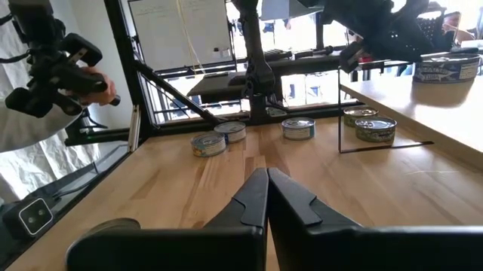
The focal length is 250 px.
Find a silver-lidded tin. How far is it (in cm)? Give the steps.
Pixel: (297, 126)
Edges: (282, 128), (315, 128)
Apparent size = 315 - 282 = 33 px
Physical size ≈ 8.0 cm
Depth = focal length × physical size / apparent size = 250 × 8.0 / 33 = 60.6 cm
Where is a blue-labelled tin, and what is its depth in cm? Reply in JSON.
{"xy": [448, 68], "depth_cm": 36.7}
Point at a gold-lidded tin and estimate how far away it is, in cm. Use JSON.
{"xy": [356, 112], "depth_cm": 65.4}
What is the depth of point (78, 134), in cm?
78.4
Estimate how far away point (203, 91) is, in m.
1.134
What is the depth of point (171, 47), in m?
2.298
